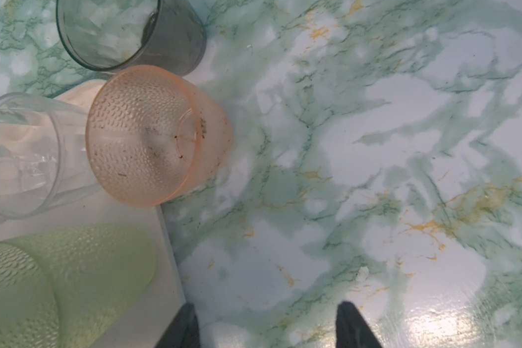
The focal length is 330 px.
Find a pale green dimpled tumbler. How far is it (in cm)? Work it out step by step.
Position in the image: (48, 286)
Opposite edges: (5, 241), (92, 341)
Apparent size = sqrt((92 - 5)^2 + (341 - 241)^2) = 133 px
True size ≈ 7.1 cm
Distance = focal length * true size / apparent size = 330 * 7.1 / 133 = 17.6 cm
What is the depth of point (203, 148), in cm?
18.3
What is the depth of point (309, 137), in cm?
23.8
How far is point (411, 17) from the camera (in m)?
0.222
